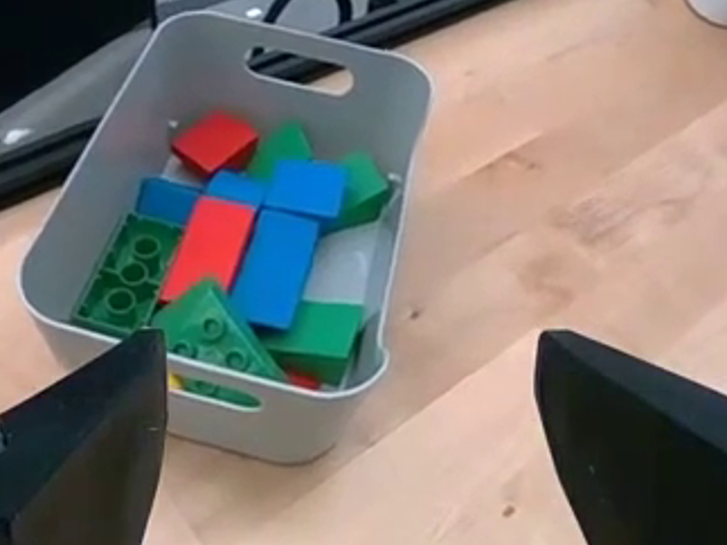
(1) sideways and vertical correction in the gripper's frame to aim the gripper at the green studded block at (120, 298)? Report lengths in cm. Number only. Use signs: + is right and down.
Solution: [-8.5, 8.1]
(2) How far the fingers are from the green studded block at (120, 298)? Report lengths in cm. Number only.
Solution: 24.1
